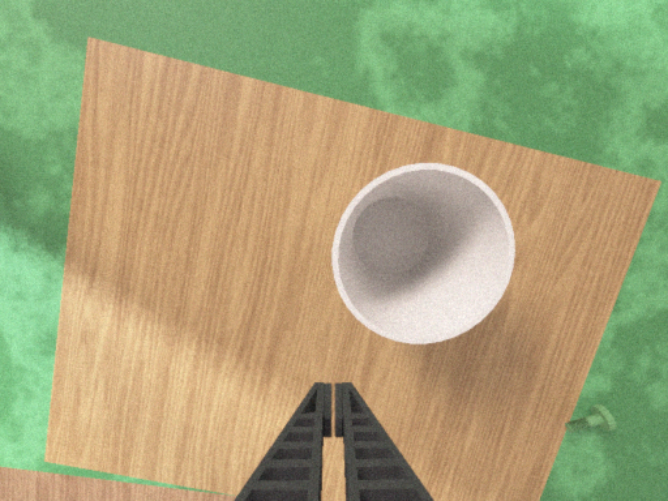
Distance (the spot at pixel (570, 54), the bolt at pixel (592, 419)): 28.1 cm
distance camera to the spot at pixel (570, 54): 23.2 cm
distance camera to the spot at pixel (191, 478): 28.1 cm
